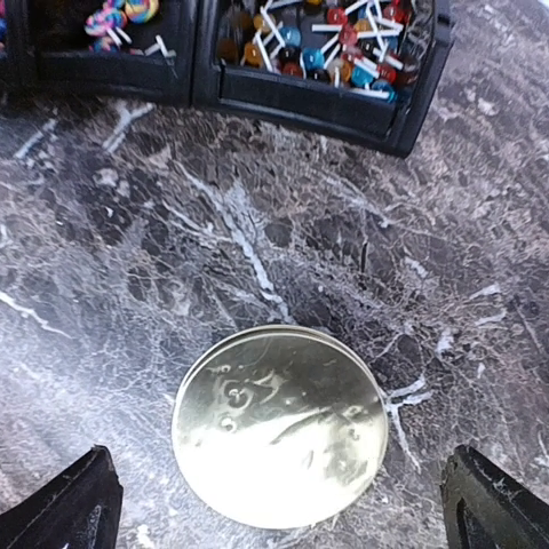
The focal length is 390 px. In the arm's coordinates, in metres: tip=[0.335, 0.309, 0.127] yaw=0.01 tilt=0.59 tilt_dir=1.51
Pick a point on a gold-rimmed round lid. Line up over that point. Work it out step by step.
Gold-rimmed round lid: pixel (279, 434)
Spot straight below the gripper: (276, 433)
Error right in the image ≈ 0.002 m
Error up in the image ≈ 0.000 m
Image right, in the arm's axes = (cos(yaw), sin(yaw)) = (cos(0.01), sin(0.01)) = (1.000, 0.010)
Image up, in the arm's axes = (-sin(yaw), cos(yaw)) = (-0.010, 1.000)
Move = error right × image right + error up × image up = 0.002 × (1.000, 0.010) + 0.000 × (-0.010, 1.000) = (0.002, 0.000) m
New position = tip + move = (0.335, 0.309) + (0.002, 0.000) = (0.337, 0.309) m
Length of the move = √(0.002² + 0.000²) = 0.002 m
Lined up before moving (within 0.02 m)? 0.002 < 0.02, so yes
